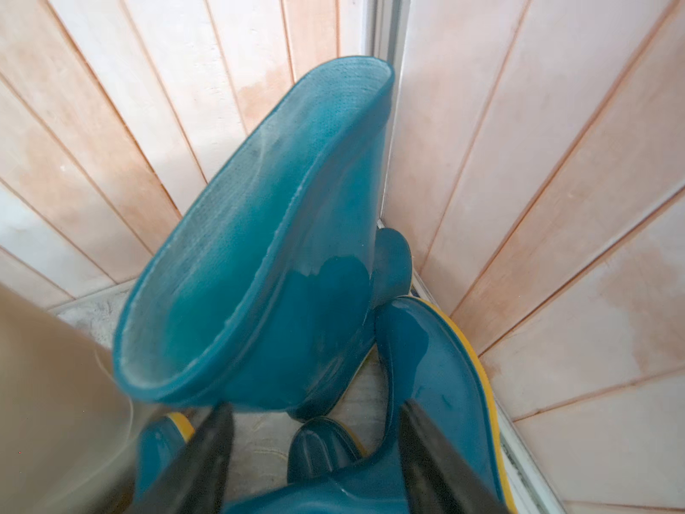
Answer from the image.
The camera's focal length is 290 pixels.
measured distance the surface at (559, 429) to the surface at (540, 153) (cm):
23
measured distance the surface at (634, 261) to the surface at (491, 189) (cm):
11
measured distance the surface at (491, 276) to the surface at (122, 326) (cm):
31
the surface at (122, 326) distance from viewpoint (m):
0.08
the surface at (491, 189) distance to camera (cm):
27
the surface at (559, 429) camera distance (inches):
11
